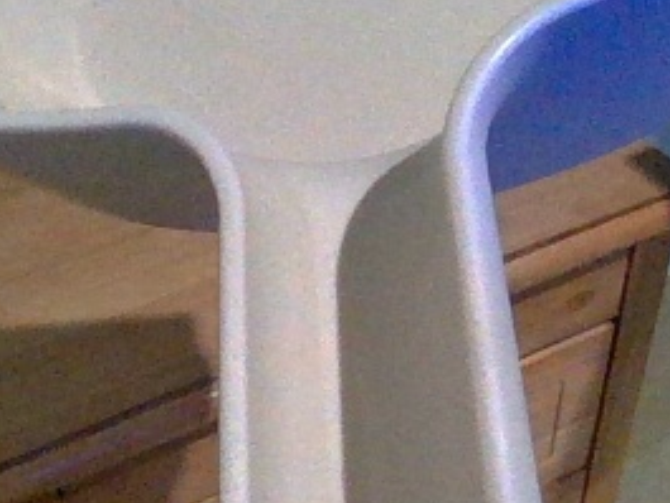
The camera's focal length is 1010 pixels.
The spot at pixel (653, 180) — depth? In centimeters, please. The depth is 64.6 centimeters.
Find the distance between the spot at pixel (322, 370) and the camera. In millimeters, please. Depth: 105 millimeters.
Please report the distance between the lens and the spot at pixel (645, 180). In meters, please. 0.646 meters, roughly.
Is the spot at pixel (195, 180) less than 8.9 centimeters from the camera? No.
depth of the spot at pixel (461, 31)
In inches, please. Somewhere near 7.7 inches.
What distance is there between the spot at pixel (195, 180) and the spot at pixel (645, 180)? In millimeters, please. About 572 millimeters apart.
